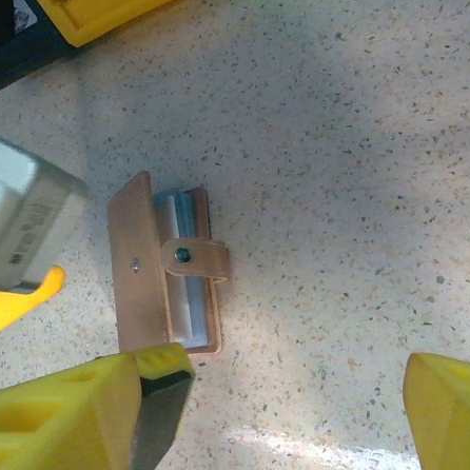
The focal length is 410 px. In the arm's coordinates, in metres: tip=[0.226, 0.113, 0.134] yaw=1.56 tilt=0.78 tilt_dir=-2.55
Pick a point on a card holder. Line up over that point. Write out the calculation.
Card holder: pixel (144, 258)
Going straight down, the gripper lands at: (396, 328)
Gap right in the picture ≈ -0.130 m
Gap up in the picture ≈ 0.038 m
Picture right, in the arm's axes = (cos(yaw), sin(yaw)) = (cos(1.56), sin(1.56)) = (0.011, 1.000)
Picture up, in the arm's axes = (-sin(yaw), cos(yaw)) = (-1.000, 0.011)
Move = gap right × picture right + gap up × picture up = -0.130 × (0.011, 1.000) + 0.038 × (-1.000, 0.011) = (-0.039, -0.130) m
New position = tip + move = (0.226, 0.113) + (-0.039, -0.130) = (0.187, -0.017) m
Length of the move = √((-0.039)² + (-0.130)²) = 0.136 m
Already lined up (within 0.02 m)? 0.136 ≥ 0.02, so no
